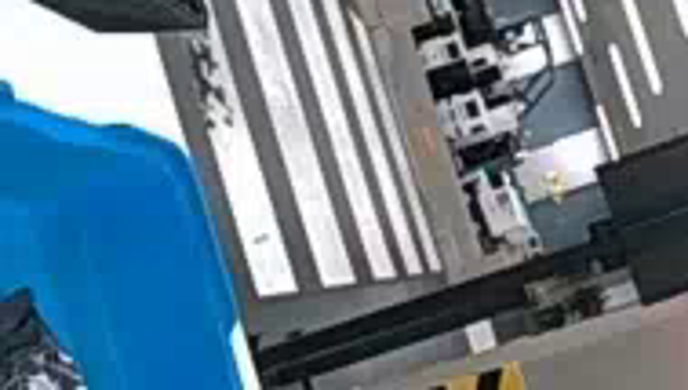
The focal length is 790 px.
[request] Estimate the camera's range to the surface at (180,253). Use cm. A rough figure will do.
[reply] Approximately 52 cm.
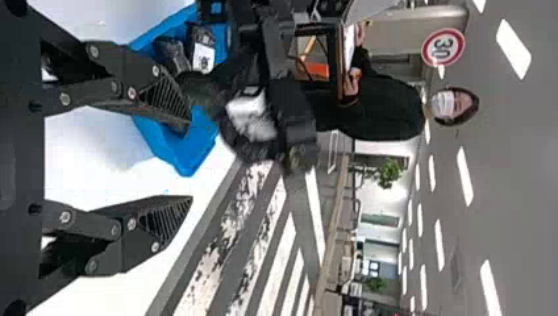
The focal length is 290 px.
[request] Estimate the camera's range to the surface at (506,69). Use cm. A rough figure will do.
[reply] Approximately 372 cm.
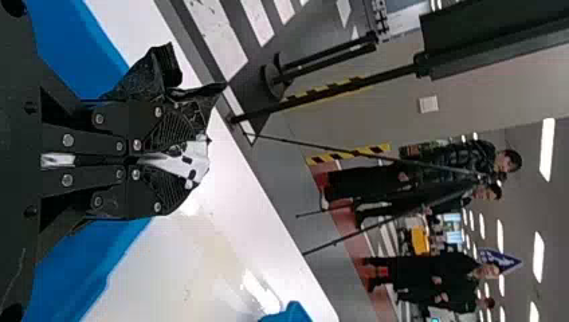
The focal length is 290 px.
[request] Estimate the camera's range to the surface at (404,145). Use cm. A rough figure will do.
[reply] Approximately 251 cm.
